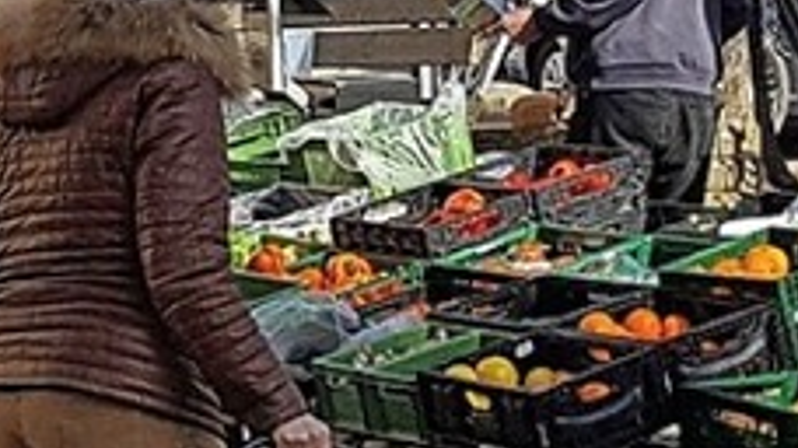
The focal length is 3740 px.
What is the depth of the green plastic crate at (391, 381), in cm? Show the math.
Endpoints: (312, 381), (484, 339)
Actual size ≈ 39.8 cm
Size in the image = √((484 − 312)² + (381 − 339)²) = 177 px
Depth = focal length × actual size / size in the image = 3740 × 39.8 / 177 = 841.0 cm
